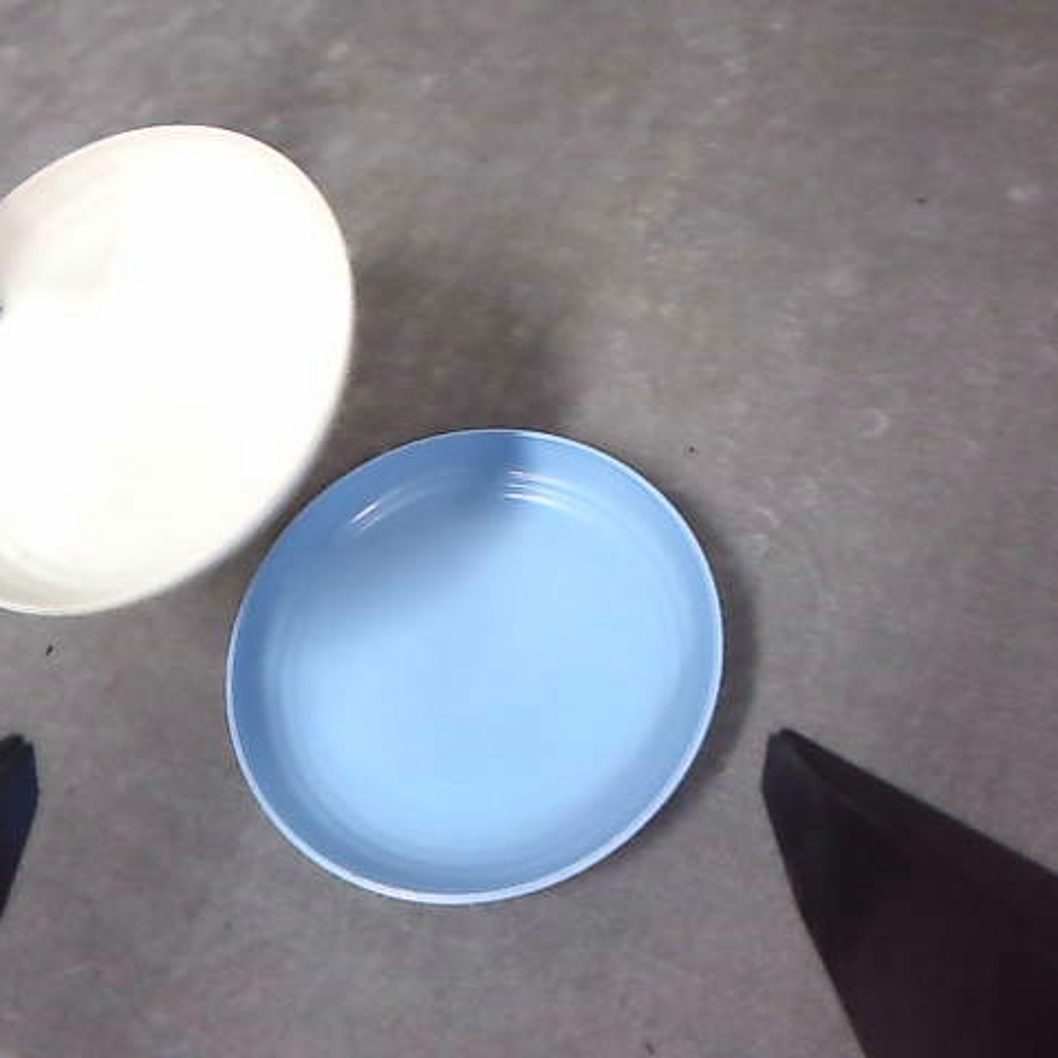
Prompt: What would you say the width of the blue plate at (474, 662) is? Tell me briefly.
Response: 19.7 centimeters wide.

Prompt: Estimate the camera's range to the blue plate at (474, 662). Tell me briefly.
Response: Its depth is about 40.6 centimeters.

